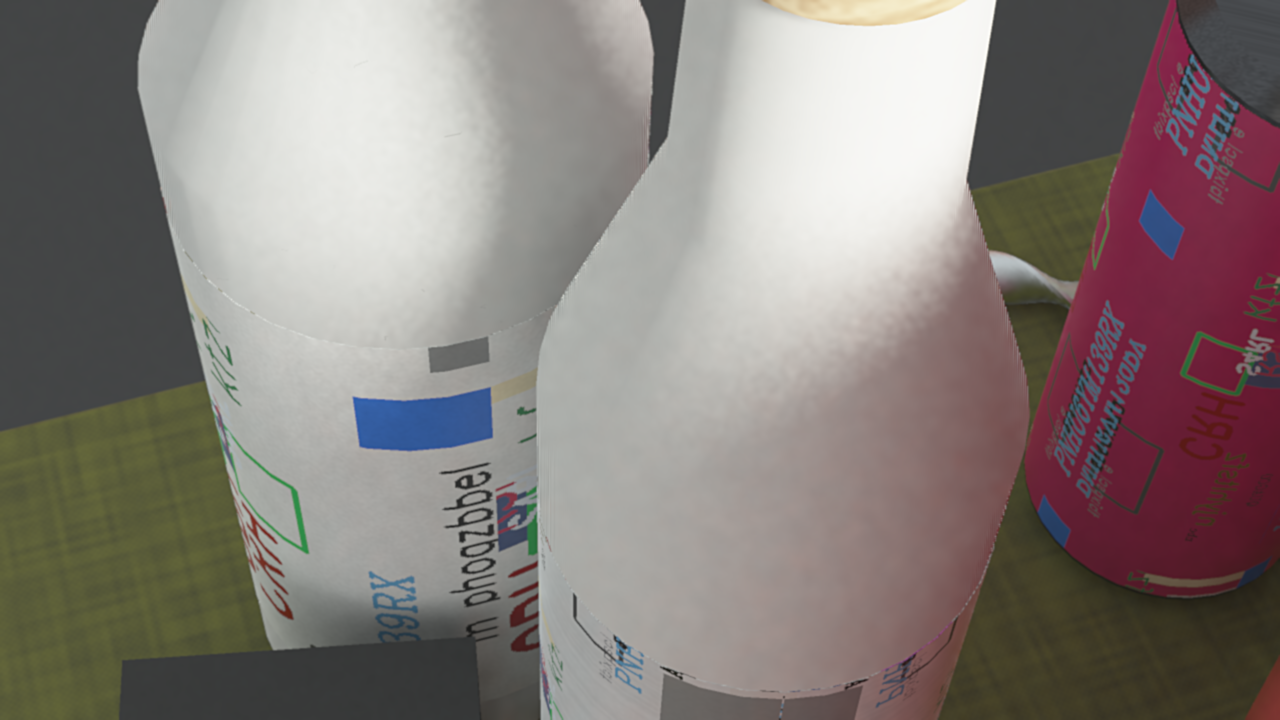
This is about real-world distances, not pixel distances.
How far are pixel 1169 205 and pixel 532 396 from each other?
103mm

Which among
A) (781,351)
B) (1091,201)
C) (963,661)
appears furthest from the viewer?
(1091,201)

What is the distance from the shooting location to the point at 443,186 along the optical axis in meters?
0.261

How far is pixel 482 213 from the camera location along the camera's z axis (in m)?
0.264

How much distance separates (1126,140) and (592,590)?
132 mm

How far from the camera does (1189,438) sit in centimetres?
35.5

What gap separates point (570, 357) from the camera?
245mm

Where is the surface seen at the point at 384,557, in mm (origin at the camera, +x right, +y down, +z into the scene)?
(-39, 30, 324)

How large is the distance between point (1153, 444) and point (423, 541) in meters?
0.128

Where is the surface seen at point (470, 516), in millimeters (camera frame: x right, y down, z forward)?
(-25, 23, 317)

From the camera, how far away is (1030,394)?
1.399ft

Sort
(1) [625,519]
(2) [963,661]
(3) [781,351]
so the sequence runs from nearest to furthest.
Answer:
(3) [781,351], (1) [625,519], (2) [963,661]

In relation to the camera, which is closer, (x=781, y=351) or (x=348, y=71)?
(x=781, y=351)

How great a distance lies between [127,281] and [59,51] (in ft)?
0.760

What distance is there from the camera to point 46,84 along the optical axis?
5.142ft

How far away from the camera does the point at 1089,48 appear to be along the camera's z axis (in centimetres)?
162.2

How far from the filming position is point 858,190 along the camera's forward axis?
205 mm

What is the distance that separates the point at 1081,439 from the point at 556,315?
0.493 feet

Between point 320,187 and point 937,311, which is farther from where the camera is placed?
point 320,187

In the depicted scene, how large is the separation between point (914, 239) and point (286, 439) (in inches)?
4.84

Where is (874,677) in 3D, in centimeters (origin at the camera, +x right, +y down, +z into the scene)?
(2.9, 3.9, 26.1)

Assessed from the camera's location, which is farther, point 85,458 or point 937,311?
point 85,458

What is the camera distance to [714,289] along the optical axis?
220 mm
